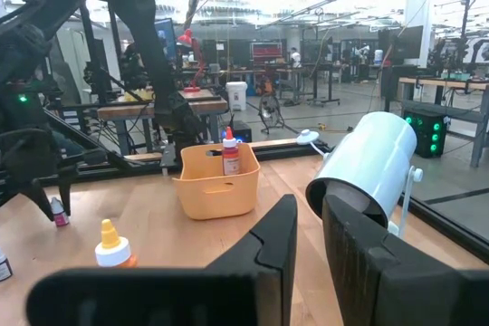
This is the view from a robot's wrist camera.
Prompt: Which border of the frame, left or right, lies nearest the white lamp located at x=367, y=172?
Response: Right.

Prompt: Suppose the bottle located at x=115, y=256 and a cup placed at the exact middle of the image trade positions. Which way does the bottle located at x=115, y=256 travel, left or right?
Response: Right.

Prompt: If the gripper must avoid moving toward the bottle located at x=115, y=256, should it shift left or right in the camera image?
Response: Right.

